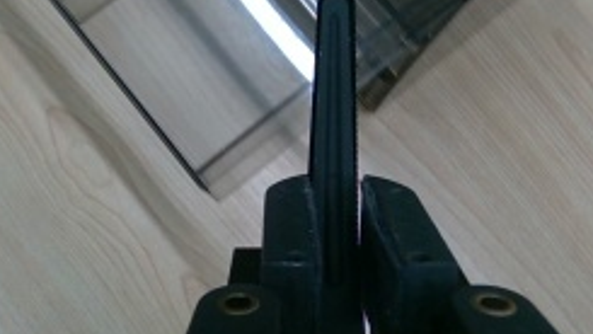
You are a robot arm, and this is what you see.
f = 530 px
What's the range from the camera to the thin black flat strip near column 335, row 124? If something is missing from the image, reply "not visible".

approximately 9.6 cm

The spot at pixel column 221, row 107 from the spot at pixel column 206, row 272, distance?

approximately 7.6 cm

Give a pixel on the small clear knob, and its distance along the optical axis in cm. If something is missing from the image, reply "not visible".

not visible

